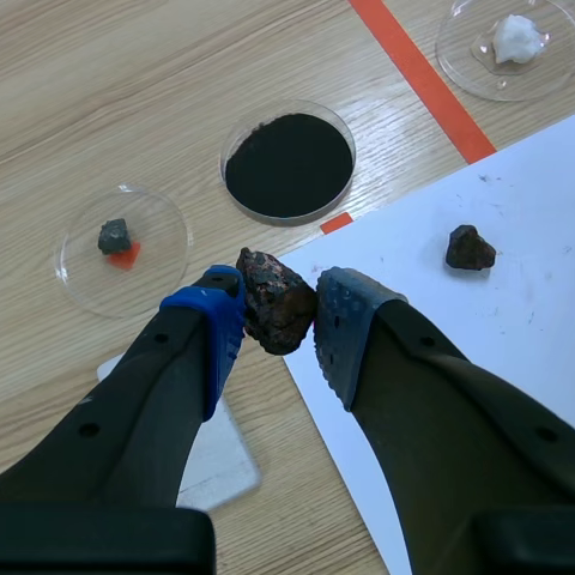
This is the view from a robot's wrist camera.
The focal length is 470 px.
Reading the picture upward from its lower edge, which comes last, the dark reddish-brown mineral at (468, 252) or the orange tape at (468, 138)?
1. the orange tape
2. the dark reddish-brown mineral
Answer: 1
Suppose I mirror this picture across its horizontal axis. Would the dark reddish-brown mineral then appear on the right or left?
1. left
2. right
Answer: 2
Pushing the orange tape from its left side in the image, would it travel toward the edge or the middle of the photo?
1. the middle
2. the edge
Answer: 2
